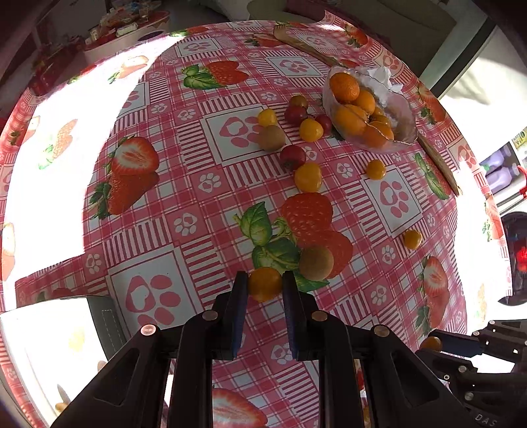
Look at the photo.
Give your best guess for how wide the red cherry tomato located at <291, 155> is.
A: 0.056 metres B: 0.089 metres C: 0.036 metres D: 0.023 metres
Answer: D
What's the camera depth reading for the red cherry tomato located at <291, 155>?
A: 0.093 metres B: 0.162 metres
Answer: B
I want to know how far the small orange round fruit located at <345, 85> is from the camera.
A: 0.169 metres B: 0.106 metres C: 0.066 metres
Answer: A
